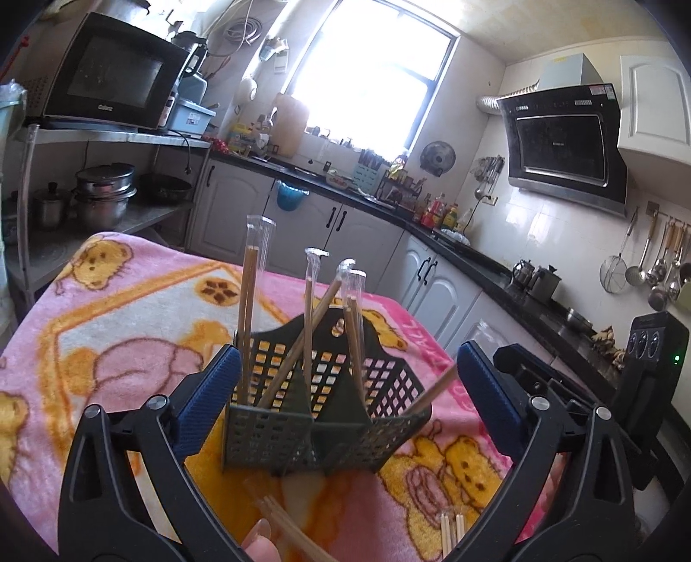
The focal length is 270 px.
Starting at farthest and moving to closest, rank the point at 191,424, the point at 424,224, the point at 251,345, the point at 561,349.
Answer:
the point at 424,224 → the point at 561,349 → the point at 251,345 → the point at 191,424

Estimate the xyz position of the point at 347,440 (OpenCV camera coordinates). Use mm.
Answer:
(3, 142, 200)

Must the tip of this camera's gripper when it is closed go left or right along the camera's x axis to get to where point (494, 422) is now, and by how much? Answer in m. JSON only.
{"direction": "right", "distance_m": 0.048}

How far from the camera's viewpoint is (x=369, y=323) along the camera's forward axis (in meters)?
0.240

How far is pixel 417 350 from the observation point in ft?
1.767

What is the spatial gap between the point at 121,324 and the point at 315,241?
1327mm

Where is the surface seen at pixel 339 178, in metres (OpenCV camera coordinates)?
(-0.036, -0.662, 1.733)

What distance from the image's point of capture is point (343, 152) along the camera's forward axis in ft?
6.250

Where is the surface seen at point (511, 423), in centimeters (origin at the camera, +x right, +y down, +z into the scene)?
(4.9, 4.3, 5.8)

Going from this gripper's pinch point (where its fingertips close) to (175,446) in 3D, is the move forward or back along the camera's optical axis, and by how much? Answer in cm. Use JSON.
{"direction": "back", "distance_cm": 7.5}

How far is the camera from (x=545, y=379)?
0.121 meters

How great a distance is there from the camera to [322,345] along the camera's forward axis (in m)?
0.236

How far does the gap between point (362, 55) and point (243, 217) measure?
170.3 centimetres

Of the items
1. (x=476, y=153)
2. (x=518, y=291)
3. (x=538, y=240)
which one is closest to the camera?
(x=518, y=291)

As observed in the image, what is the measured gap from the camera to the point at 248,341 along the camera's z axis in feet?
0.693

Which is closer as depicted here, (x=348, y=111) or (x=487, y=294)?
(x=487, y=294)

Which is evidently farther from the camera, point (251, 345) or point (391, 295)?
point (391, 295)

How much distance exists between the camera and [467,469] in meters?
0.275

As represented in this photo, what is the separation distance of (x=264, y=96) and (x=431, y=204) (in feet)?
4.901

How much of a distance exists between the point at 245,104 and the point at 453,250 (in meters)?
1.751

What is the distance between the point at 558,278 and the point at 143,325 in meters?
1.422

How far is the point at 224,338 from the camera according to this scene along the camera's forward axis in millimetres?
350

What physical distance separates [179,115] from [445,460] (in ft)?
4.617

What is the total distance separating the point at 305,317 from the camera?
8.35 inches

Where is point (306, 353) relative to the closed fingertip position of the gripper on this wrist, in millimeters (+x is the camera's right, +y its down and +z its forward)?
(-30, 27, 76)

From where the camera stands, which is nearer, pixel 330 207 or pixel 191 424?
pixel 191 424

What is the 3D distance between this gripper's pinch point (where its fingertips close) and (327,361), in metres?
0.125
